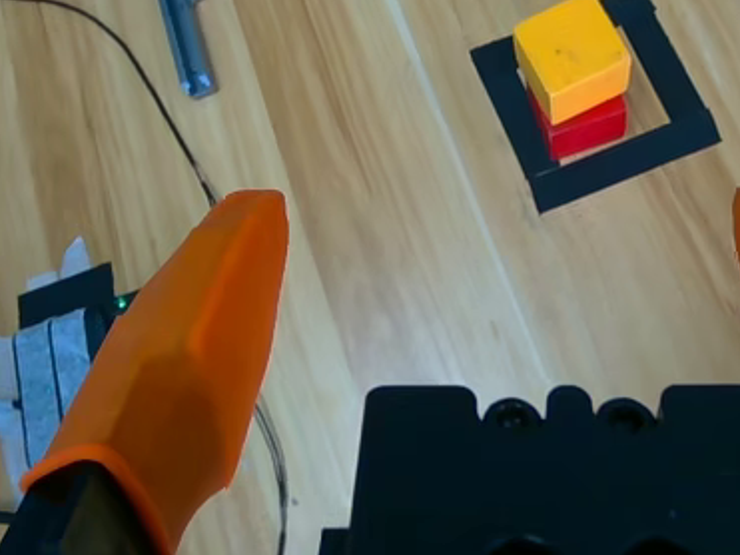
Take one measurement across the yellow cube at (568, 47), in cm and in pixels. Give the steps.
True size ~ 4.9 cm
Endpoints: (549, 9), (597, 105)
Apparent size = sqrt((597 - 549)**2 + (105 - 9)**2) = 107 px
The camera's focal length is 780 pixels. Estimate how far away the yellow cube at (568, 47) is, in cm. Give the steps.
Depth = focal length * true size / apparent size = 780 * 4.9 / 107 = 35.7 cm
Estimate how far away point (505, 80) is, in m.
0.431
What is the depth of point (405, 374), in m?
0.392
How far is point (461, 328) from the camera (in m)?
0.395
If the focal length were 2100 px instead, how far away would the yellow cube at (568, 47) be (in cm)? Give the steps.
Depth = focal length * true size / apparent size = 2100 * 4.9 / 107 = 96.2 cm
